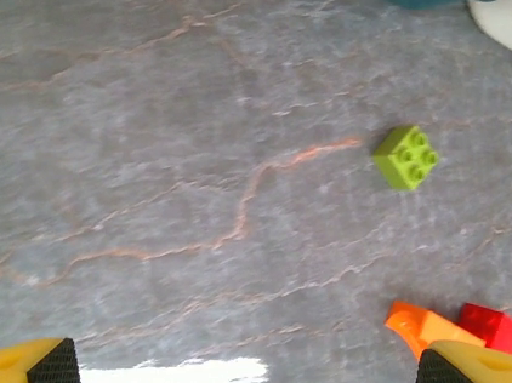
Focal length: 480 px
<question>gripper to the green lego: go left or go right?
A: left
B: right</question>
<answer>B</answer>
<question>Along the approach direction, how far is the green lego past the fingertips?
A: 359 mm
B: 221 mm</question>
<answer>B</answer>
